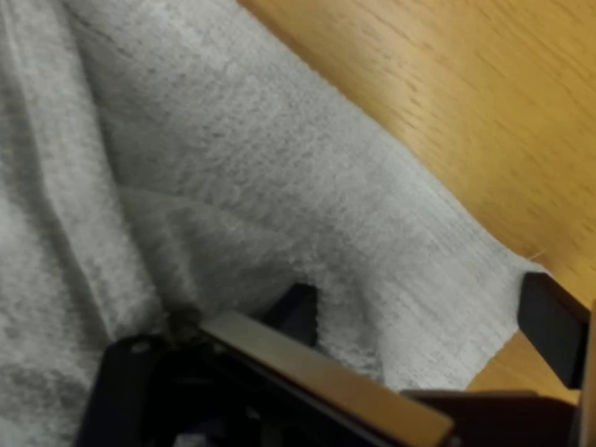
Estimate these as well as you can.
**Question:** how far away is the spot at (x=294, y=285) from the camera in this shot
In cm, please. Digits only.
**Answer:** 14.6

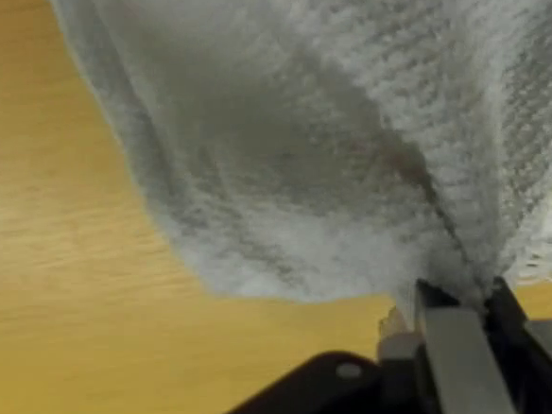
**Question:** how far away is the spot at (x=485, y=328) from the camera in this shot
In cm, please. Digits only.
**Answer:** 14.5

